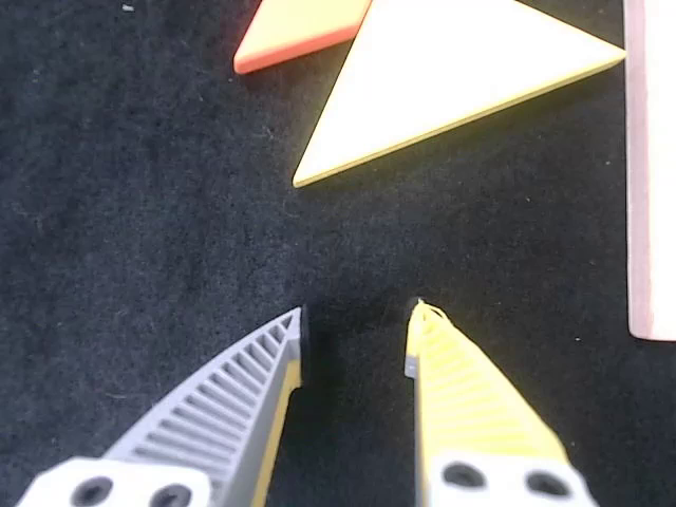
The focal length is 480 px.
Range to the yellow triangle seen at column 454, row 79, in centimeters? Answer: I'd estimate 12.4 centimeters.
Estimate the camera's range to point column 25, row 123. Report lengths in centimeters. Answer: Approximately 12.7 centimeters.
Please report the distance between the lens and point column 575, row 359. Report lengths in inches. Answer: I'd estimate 5.1 inches.
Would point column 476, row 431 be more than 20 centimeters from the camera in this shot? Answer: No.
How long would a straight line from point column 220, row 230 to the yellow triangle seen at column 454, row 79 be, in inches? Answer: Straight line: 2.9 inches.
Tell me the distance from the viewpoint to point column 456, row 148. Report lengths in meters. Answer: It's about 0.131 meters away.
